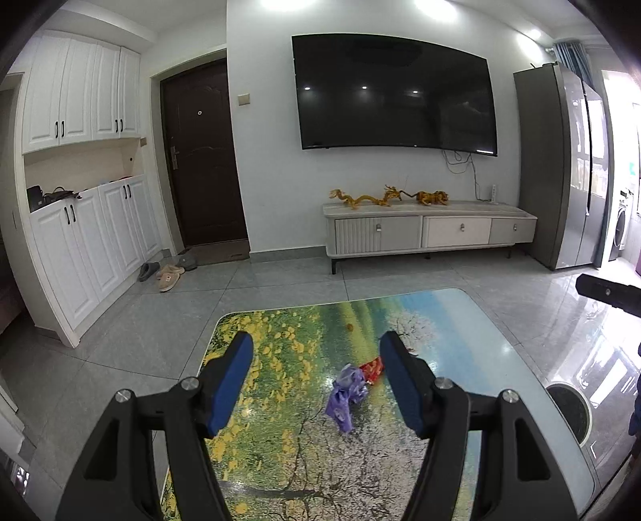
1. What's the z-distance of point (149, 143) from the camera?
1818 mm
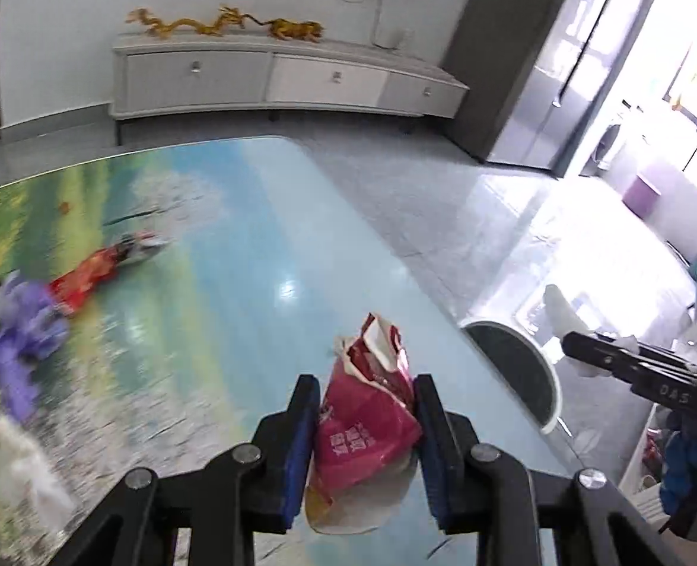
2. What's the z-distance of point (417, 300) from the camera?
327 mm
